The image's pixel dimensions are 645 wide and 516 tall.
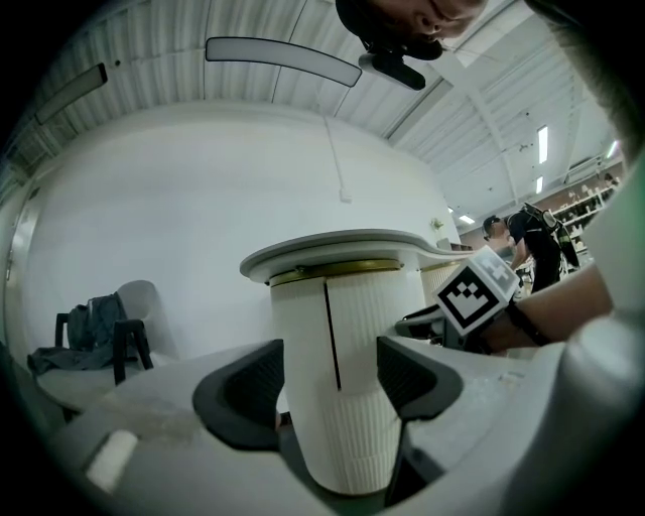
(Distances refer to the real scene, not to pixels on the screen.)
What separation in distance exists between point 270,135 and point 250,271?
3.966 ft

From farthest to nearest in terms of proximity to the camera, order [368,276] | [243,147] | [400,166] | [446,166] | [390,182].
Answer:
[446,166], [400,166], [390,182], [243,147], [368,276]

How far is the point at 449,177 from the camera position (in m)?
2.506

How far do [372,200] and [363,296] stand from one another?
1.094 metres

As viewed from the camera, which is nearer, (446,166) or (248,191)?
(248,191)

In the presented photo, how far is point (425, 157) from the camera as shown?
6.623 feet

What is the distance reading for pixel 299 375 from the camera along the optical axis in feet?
0.872

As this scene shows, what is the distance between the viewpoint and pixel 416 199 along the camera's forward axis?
1.487m

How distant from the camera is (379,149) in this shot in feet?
4.852

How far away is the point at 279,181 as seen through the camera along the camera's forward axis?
0.850m

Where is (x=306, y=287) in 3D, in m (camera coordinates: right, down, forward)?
(-0.038, 0.047, 0.267)

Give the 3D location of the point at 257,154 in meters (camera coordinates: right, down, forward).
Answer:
(-0.469, -0.713, 0.834)

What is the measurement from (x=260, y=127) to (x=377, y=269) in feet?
4.579

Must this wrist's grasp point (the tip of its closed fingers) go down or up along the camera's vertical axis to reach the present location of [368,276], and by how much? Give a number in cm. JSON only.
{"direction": "up", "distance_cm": 2.7}

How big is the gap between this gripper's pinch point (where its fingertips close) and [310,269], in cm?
15.5

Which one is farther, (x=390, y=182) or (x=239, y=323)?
(x=390, y=182)

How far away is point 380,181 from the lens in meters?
1.270

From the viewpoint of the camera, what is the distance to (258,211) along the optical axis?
754 mm

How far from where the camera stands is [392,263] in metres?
0.270

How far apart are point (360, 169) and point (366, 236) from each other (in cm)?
128.8

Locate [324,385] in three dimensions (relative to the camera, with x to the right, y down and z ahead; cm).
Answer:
(-0.8, 23.5, 24.0)

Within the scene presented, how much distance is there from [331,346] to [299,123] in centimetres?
165.5

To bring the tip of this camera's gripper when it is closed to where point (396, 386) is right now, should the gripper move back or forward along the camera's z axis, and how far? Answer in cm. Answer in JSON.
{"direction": "back", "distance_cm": 2.9}

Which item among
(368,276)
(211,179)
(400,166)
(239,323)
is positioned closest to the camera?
(368,276)

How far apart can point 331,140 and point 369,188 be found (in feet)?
1.939

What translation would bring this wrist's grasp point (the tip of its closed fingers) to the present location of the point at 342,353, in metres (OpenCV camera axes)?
(0.016, 0.106, 0.130)

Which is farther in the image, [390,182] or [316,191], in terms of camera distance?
[390,182]
